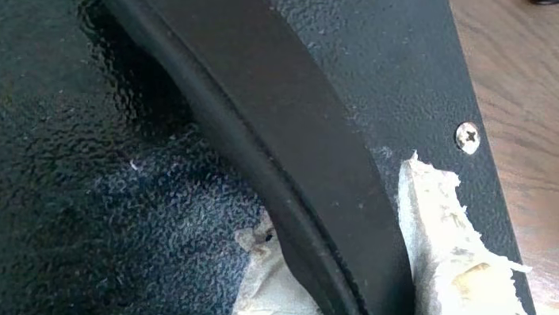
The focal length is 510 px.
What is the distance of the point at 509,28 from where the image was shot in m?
0.447

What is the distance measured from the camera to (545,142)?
1.511 feet

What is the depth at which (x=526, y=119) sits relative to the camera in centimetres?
45.4

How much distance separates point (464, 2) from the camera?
0.435 meters

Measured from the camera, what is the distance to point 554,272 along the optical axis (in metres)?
0.465

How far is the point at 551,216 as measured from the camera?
46.3 centimetres

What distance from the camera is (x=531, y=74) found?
0.455 meters
